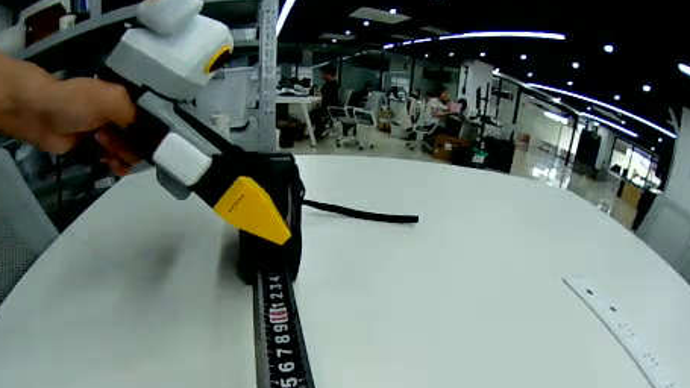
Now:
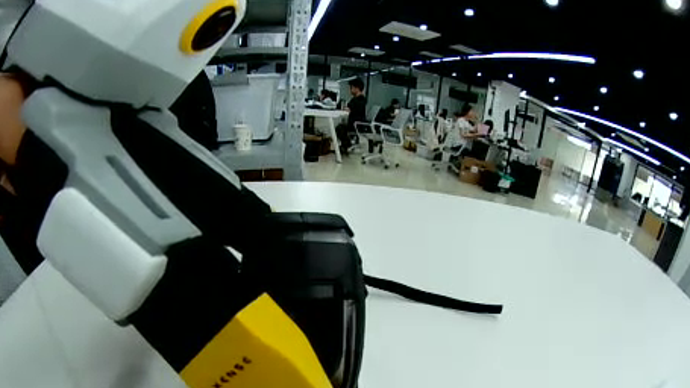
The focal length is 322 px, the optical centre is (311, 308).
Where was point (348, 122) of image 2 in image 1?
[321, 106]
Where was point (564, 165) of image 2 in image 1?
[541, 140]
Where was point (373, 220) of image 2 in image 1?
[329, 178]
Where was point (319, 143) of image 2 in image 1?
[293, 129]
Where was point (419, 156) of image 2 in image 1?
[393, 137]
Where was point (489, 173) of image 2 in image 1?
[462, 149]
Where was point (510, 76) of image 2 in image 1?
[482, 55]
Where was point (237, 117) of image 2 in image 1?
[214, 108]
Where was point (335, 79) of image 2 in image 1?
[308, 65]
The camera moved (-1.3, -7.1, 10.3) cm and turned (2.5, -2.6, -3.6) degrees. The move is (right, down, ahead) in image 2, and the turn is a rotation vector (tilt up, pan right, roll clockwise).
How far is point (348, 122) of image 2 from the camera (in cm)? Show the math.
Match in image 1: (321, 106)
Lens distortion: too large to triangulate
Depth by eye ≈ 403.2 cm
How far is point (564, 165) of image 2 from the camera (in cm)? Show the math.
Match in image 1: (541, 140)
Lens distortion: too large to triangulate
Depth by eye ≈ 364.4 cm
